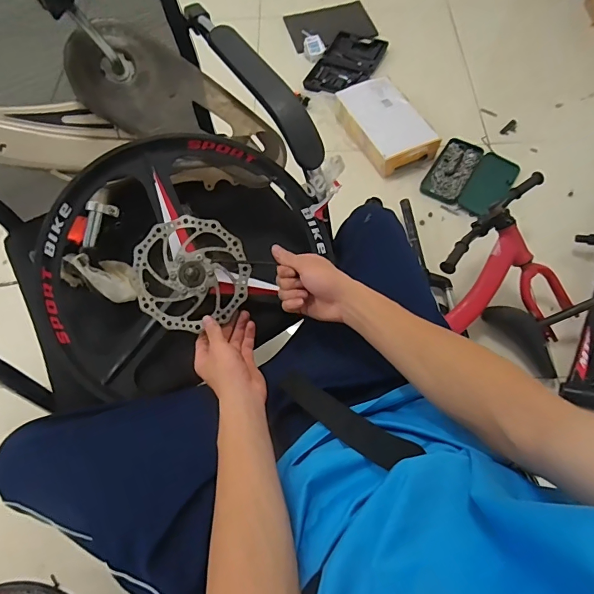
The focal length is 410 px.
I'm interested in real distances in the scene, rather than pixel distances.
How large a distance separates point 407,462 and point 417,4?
6.513 feet

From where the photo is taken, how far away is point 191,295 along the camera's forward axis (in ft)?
1.803

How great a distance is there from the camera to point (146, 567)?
1.417 ft

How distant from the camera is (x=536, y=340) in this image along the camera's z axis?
0.994 m

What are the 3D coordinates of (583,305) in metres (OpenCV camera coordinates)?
(0.705, 0.023, 1.011)

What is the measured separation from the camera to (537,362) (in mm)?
1007

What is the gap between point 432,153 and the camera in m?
1.338

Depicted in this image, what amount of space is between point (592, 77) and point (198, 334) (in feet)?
5.997

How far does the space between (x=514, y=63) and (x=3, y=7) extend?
175.3 centimetres

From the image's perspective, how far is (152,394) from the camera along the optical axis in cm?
58.4

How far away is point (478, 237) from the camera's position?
1.069m

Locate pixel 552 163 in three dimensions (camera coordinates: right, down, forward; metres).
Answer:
(0.769, -0.402, 1.247)

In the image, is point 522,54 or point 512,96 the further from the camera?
point 522,54

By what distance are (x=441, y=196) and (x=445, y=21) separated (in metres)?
0.855

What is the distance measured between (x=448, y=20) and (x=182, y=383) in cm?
177.9

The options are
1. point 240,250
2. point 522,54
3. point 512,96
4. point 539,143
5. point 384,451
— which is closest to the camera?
point 384,451

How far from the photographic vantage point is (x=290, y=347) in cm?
58.1

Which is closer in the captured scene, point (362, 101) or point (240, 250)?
point (240, 250)

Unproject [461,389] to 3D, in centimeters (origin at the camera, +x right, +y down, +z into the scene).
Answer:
(15.8, 8.9, 39.2)

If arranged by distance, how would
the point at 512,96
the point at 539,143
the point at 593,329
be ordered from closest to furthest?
1. the point at 593,329
2. the point at 539,143
3. the point at 512,96

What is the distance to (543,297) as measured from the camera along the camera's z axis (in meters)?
1.091

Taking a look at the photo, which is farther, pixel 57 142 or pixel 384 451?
pixel 57 142

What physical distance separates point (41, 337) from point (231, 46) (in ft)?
1.745
